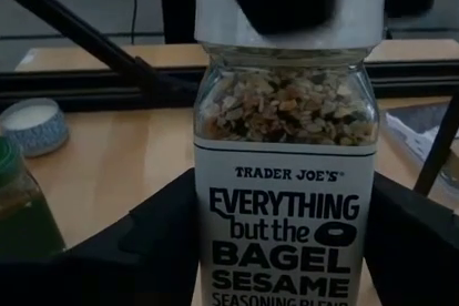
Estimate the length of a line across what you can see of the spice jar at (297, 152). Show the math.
Actual span ≈ 3.9 cm
Edge pixels: (195, 151), (373, 153)
Apparent span = sqrt((373 - 195)^2 + (153 - 151)^2) = 178 px
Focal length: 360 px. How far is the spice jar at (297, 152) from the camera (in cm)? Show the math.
Distance from the camera = focal length * actual span / apparent span = 360 * 3.9 / 178 = 7.9 cm
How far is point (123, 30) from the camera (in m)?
2.40
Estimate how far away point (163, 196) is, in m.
0.08
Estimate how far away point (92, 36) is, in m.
0.39
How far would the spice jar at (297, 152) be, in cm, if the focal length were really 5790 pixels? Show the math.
Distance from the camera = focal length * actual span / apparent span = 5790 * 3.9 / 178 = 126.9 cm
